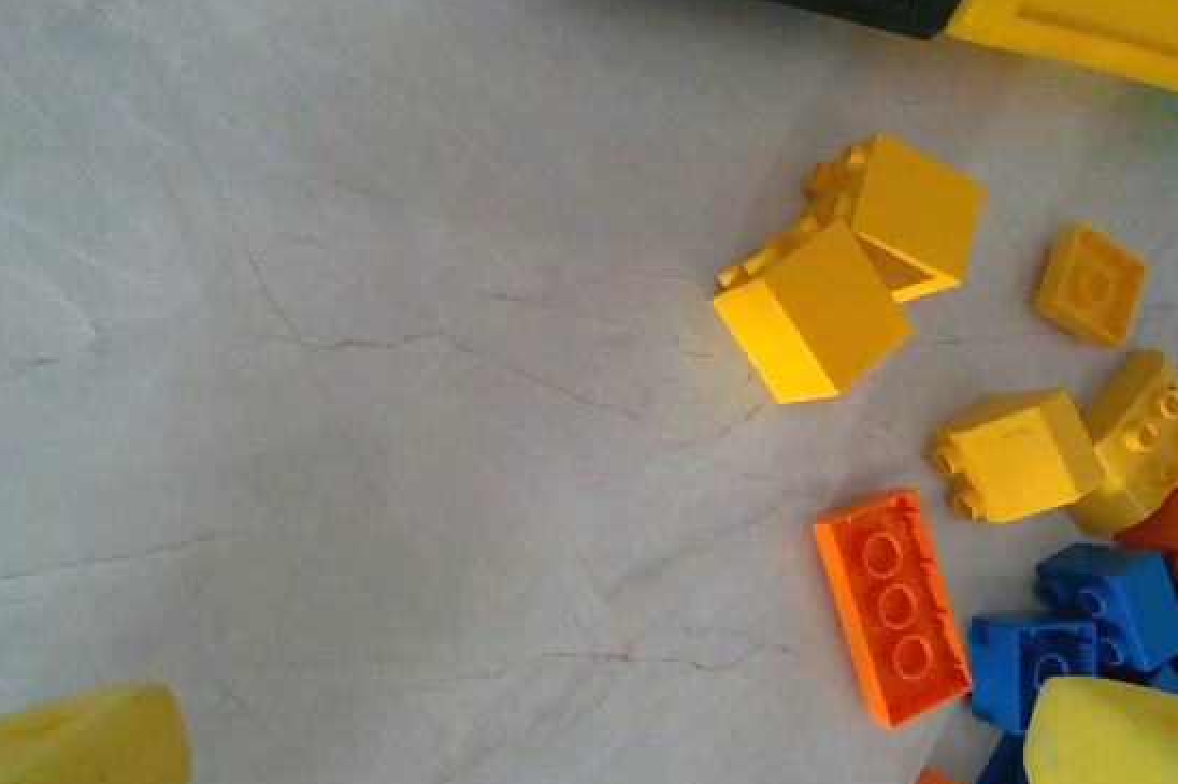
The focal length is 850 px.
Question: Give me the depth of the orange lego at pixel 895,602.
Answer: around 9.9 inches

